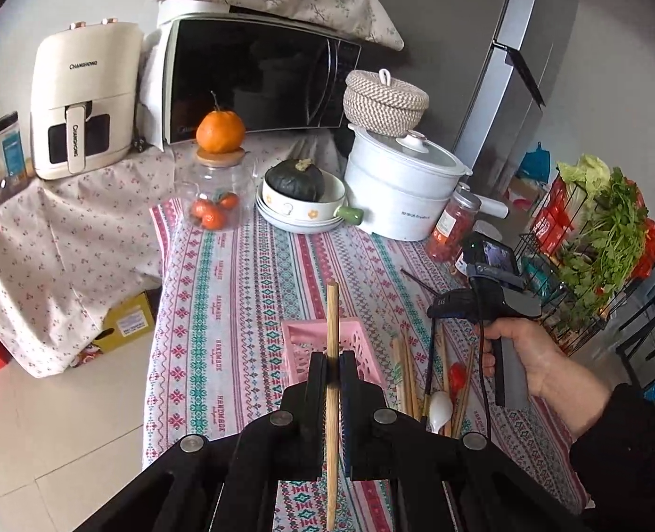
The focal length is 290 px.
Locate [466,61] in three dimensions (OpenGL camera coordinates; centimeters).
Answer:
(36.1, 55.3, -56.3)

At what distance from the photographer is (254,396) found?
0.937 feet

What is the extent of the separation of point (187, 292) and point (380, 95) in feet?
1.487

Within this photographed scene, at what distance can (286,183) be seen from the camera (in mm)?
472

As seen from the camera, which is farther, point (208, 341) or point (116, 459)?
point (116, 459)

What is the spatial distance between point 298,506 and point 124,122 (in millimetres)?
664

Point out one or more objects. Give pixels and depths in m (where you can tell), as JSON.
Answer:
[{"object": "pink basket", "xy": [305, 341], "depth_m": 0.271}, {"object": "patterned tablecloth", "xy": [229, 298], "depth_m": 0.377}, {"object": "white spoon", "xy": [440, 409], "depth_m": 0.294}, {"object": "red spoon", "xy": [458, 374], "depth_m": 0.354}, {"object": "bowl", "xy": [298, 207], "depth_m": 0.470}, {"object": "wooden chopstick", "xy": [331, 393]}]

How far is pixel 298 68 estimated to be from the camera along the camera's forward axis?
0.532m

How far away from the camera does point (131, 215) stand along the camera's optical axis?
50.1 cm

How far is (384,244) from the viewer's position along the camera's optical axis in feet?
1.851

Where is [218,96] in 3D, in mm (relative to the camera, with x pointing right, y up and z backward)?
(-209, 328, -459)

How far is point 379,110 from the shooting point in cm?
48.0

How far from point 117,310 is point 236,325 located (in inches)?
15.67

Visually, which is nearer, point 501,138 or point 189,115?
point 189,115

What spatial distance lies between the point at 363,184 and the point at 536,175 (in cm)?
260.7

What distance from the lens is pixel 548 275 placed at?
1.725ft

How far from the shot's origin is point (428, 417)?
0.969 feet

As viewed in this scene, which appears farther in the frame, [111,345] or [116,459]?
[111,345]
